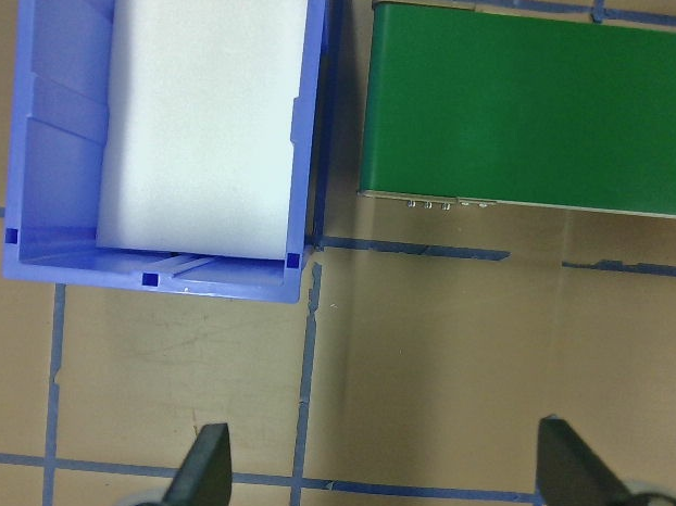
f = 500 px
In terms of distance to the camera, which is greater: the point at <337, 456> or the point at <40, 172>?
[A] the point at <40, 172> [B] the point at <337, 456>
B
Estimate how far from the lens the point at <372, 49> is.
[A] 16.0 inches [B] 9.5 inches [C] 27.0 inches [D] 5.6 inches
A
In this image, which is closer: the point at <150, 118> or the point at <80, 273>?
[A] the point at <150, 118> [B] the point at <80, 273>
B
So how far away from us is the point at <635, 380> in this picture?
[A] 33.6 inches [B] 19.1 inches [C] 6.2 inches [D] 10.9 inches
B
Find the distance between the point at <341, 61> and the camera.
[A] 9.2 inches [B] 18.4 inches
B
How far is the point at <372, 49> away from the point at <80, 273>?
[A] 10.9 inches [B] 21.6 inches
A
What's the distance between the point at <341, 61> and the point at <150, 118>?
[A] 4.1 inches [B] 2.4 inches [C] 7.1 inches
C
